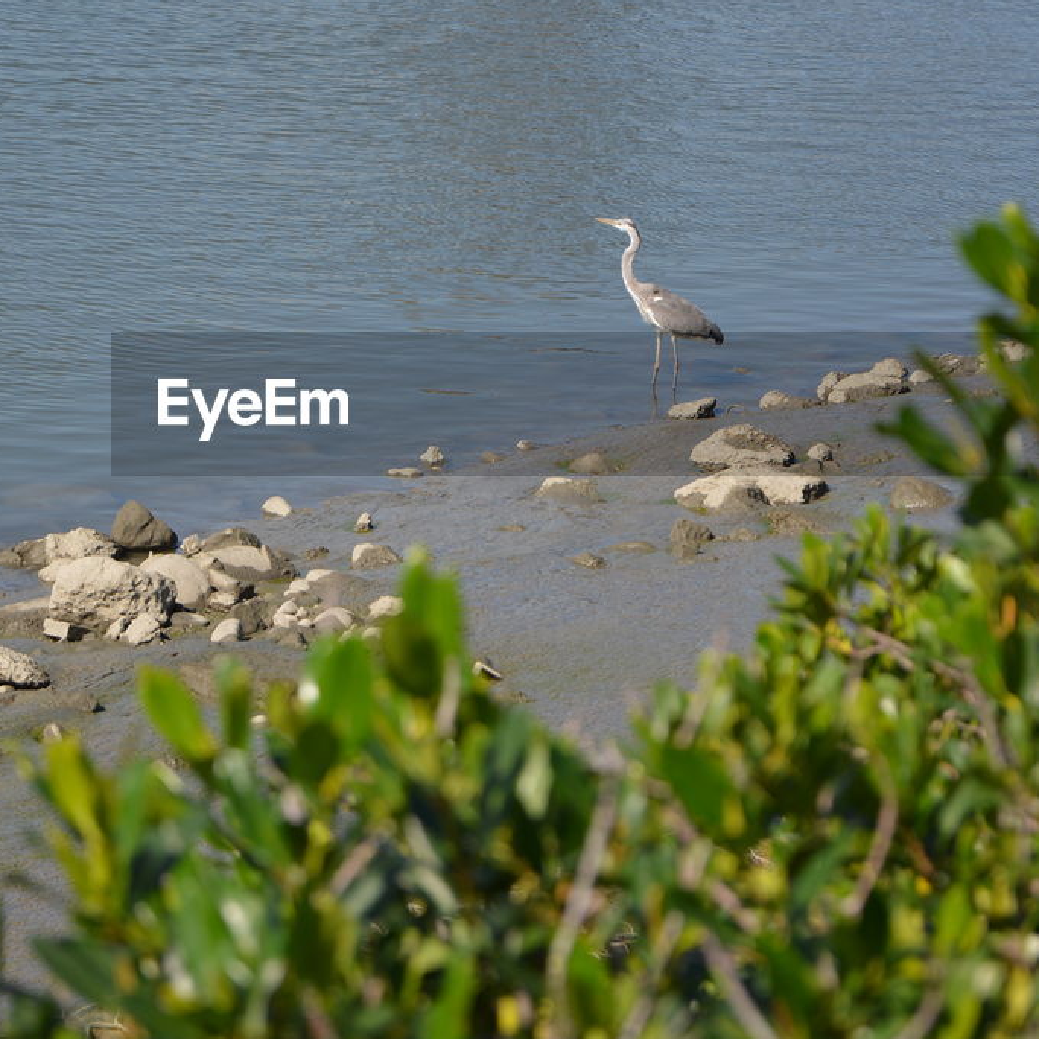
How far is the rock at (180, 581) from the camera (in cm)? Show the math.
Edges: (151, 554), (203, 608)
Physical size ≈ 34.9 cm
Size in the image = √((203 - 151)² + (608 - 554)²) = 75 px
Focal length ≈ 3650 px
Distance = focal length × physical size / size in the image = 3650 × 34.9 / 75 = 1698.5 cm
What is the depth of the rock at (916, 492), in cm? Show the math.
Edges: (888, 496), (952, 496)
Physical size ≈ 32.4 cm
Size in the image = 952 - 888 = 64 px
Distance = focal length × physical size / size in the image = 3650 × 32.4 / 64 = 1847.8 cm
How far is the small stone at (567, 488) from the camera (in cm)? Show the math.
Edges: (537, 487), (597, 489)
Physical size ≈ 33.7 cm
Size in the image = √((597 - 537)² + (489 - 487)²) = 60 px
Distance = focal length × physical size / size in the image = 3650 × 33.7 / 60 = 2050.1 cm
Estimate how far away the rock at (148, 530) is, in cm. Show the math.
Edges: (109, 537), (178, 537)
Physical size ≈ 35.9 cm
Size in the image = 178 - 109 = 69 px
Distance = focal length × physical size / size in the image = 3650 × 35.9 / 69 = 1899.1 cm
